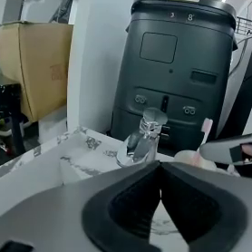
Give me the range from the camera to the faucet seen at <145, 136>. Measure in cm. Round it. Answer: It's about 23 cm away.
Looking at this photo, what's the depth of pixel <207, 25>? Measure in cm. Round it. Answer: It's 39 cm away.
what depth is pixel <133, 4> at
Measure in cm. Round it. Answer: About 47 cm from the camera.
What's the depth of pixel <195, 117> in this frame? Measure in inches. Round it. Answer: The depth is 22 in.
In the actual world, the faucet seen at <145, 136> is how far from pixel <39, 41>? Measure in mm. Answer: The distance is about 626 mm.
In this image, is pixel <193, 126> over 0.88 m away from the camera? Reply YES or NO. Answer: NO
